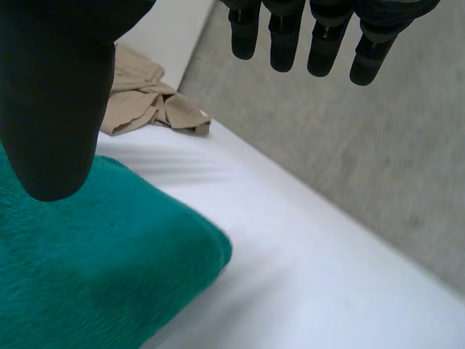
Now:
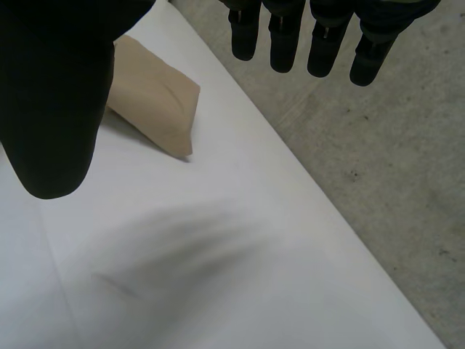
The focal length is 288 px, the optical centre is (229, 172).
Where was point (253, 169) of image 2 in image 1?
[332, 243]
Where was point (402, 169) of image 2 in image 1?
[464, 205]
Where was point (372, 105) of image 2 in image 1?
[411, 151]
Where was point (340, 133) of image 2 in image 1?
[387, 183]
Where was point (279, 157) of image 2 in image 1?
[337, 220]
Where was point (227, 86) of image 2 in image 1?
[260, 161]
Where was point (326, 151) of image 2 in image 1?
[377, 203]
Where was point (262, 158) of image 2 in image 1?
[329, 227]
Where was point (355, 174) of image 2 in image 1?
[416, 219]
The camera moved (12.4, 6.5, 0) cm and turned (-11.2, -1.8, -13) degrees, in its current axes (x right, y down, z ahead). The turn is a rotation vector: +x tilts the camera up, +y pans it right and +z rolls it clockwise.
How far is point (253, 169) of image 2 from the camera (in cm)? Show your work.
Same point in image 1: (332, 243)
Lens distortion: small
With the camera's turn undone = (332, 243) rotated by (11.2, 1.8, 13) degrees = (326, 208)
Parallax in x = 326 - 253 = 73 px
Pixels from centre = 326 - 229 = 97 px
Depth = (focal length · move right - pixels from centre · move ahead) / parallax = (288 · 12.4 - 97 · 0) / 73 = (3571.2 - 0) / 73 = 3571.2 / 73 = 48.9 cm
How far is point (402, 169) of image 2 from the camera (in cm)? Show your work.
Same point in image 1: (464, 205)
Lens distortion: small
With the camera's turn undone = (464, 205) rotated by (11.2, 1.8, 13) degrees = (467, 202)
Parallax in x = 467 - 402 = 65 px
Pixels from centre = 467 - 229 = 238 px
Depth = (focal length · move right - pixels from centre · move ahead) / parallax = (288 · 12.4 - 238 · 0) / 65 = (3571.2 - 0) / 65 = 3571.2 / 65 = 54.9 cm
